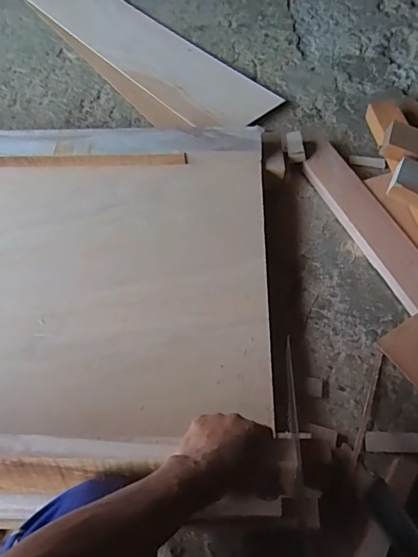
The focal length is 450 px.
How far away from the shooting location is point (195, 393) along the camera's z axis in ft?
2.21

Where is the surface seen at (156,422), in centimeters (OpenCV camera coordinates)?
(-7.6, 21.0, 65.1)

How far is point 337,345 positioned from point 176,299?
0.29 meters

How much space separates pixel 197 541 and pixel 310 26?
136.3cm

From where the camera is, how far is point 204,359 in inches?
27.78

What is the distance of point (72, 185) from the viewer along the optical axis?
920 millimetres

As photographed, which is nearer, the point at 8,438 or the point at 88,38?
the point at 8,438

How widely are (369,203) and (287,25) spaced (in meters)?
0.77

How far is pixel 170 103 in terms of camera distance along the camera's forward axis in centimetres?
114.2

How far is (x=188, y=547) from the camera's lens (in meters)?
0.62

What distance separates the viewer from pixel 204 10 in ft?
4.66

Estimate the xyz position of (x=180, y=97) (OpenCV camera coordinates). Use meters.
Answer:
(-0.074, -0.473, 1.175)

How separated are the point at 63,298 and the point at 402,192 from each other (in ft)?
2.00

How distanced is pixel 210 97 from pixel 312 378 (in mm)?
800

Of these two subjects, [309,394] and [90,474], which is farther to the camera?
[309,394]

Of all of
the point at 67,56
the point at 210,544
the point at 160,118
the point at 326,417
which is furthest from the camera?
the point at 67,56

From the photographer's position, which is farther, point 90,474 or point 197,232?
point 197,232

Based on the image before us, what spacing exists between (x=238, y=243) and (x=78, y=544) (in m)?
0.59

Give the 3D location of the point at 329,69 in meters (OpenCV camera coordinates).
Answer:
(0.328, -0.567, 1.210)

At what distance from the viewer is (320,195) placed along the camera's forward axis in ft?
3.01

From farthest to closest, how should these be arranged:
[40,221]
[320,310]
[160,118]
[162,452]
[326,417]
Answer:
[160,118] → [40,221] → [320,310] → [326,417] → [162,452]

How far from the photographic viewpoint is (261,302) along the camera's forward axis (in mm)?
759

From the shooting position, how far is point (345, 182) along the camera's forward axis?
917mm
